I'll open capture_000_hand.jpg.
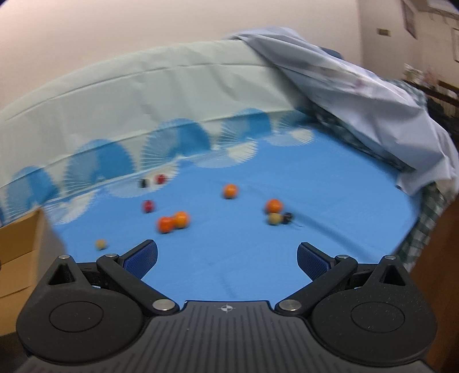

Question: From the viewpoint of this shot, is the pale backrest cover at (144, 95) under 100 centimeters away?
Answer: Yes

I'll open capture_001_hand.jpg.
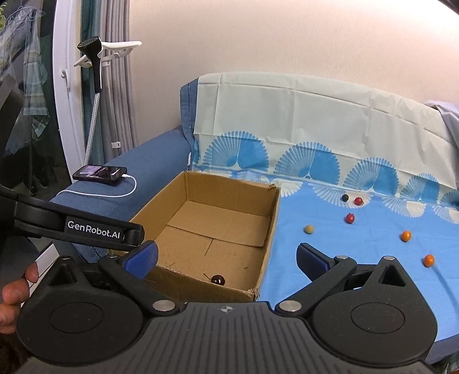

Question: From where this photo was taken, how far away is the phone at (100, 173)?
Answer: It's 50.6 centimeters away.

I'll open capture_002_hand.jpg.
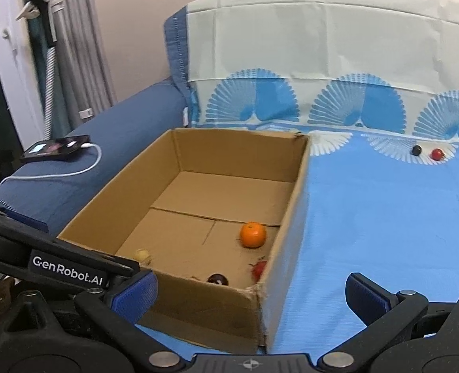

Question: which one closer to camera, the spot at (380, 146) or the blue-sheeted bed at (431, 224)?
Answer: That would be the blue-sheeted bed at (431, 224).

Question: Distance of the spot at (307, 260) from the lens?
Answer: Around 43.0 centimeters.

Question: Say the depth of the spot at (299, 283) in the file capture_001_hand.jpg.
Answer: The camera is 43.5 centimeters from the spot at (299, 283) in the file capture_001_hand.jpg.

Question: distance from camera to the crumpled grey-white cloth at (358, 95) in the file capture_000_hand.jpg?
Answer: 63.1 centimeters.

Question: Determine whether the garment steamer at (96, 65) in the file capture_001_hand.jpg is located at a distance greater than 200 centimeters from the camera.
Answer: No

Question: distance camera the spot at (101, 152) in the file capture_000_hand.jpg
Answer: It's roughly 62.7 centimeters from the lens.

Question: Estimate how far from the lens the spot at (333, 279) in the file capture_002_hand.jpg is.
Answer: Looks like 38.9 centimeters.

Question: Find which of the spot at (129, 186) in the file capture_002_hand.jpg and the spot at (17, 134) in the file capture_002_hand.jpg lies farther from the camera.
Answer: The spot at (17, 134) in the file capture_002_hand.jpg is further away.

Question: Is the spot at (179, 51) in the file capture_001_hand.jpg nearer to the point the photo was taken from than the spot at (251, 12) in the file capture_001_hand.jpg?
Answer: No

